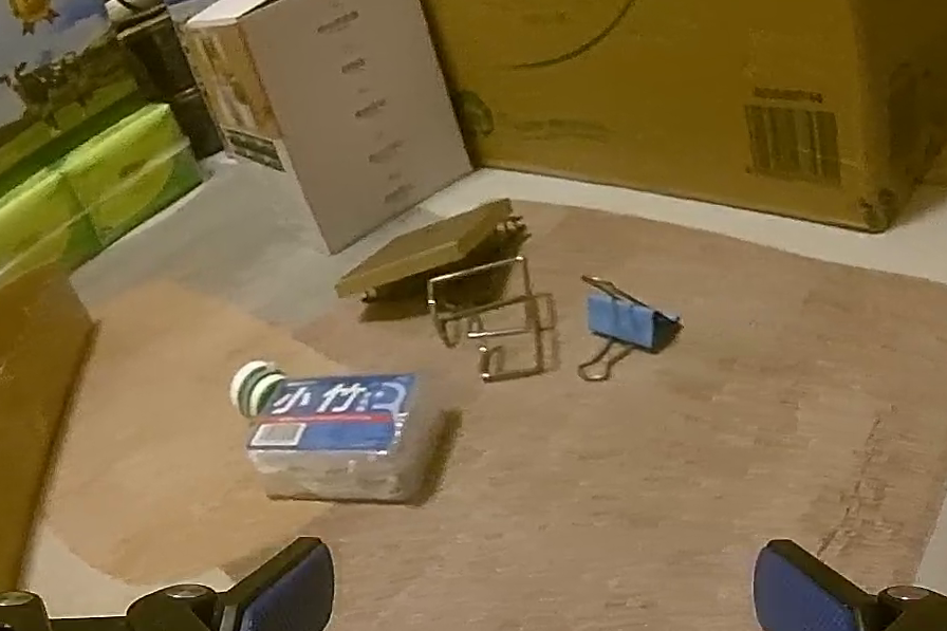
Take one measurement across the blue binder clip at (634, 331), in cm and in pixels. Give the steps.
Real size ≈ 4.4 cm
Endpoints: (588, 328), (676, 334)
Apparent size = √((676 − 588)² + (334 − 328)²) = 88 px
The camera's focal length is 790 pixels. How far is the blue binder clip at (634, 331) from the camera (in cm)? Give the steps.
Distance = focal length × real size / apparent size = 790 × 4.4 / 88 = 39.5 cm
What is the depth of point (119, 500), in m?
0.385
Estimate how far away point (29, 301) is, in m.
0.537
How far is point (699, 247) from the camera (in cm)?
43.8
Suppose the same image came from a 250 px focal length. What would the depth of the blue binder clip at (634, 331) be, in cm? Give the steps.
Distance = focal length × real size / apparent size = 250 × 4.4 / 88 = 12.5 cm
